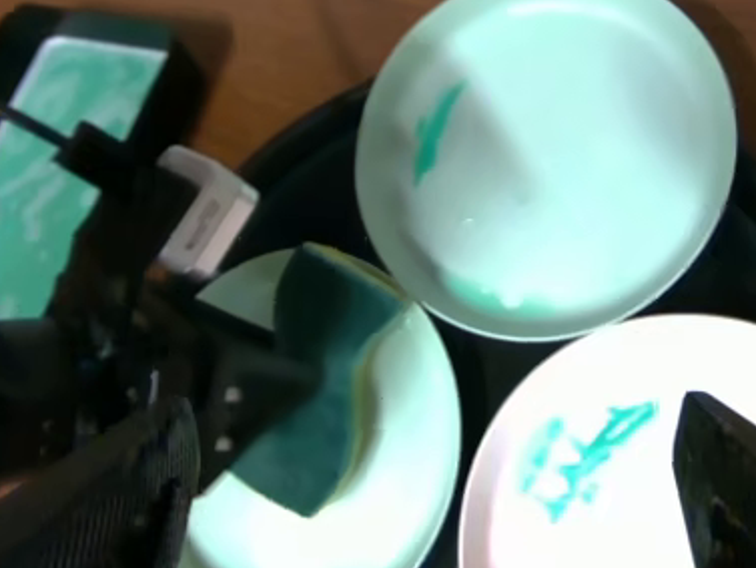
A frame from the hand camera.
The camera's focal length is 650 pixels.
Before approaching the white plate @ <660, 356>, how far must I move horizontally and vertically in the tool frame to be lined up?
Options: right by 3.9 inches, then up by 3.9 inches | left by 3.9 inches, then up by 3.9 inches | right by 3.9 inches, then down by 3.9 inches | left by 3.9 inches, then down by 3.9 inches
right by 3.9 inches, then down by 3.9 inches
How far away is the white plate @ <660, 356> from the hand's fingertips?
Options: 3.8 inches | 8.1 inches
8.1 inches
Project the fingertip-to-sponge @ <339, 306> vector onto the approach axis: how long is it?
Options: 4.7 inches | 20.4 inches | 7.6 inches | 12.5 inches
7.6 inches
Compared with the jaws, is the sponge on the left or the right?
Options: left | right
left
